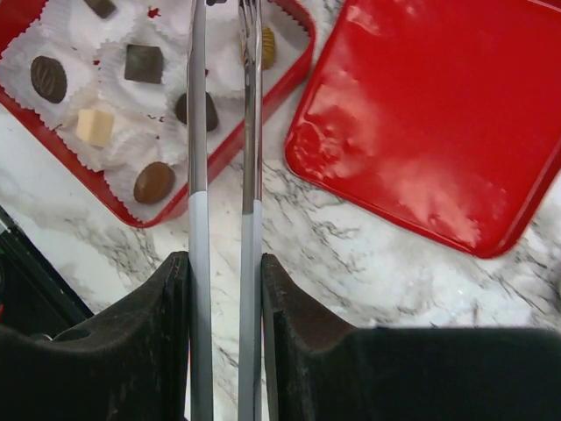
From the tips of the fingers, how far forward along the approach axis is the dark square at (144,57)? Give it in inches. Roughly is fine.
8 in.
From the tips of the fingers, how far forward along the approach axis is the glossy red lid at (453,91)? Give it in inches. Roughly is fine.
6 in.
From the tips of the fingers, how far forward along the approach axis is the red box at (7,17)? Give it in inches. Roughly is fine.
8 in.
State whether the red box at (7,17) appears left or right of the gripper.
Left.
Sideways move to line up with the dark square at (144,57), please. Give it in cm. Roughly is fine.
Left by 7 cm.
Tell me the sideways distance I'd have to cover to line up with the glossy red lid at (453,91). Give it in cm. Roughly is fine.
Right by 16 cm.
